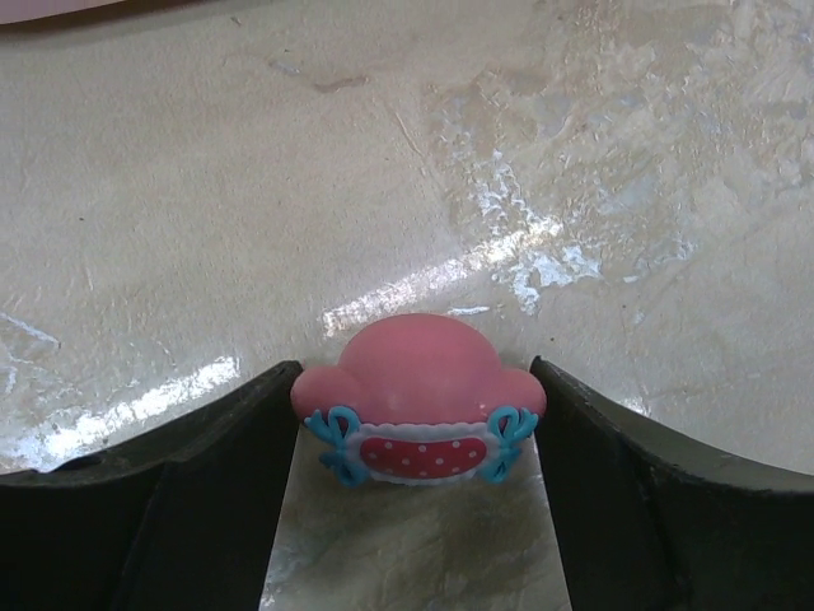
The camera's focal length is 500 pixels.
How far are the pincers' tips from the small rounded figurine at (420, 406)? Round it. Reply in plain English. I'd put it at 5 cm.
